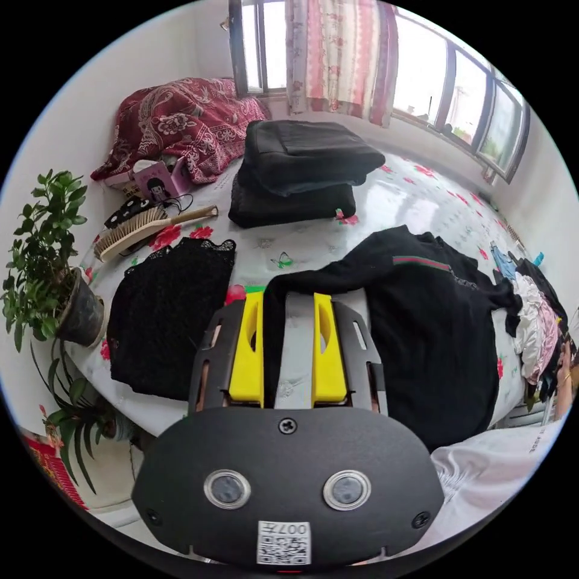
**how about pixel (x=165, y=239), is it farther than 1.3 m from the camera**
No.

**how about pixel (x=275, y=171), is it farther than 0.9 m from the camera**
No.

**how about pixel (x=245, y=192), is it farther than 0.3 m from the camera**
Yes.

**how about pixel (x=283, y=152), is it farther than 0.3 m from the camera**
Yes.

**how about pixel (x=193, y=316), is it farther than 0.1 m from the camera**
Yes.

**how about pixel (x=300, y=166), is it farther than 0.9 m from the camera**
No.

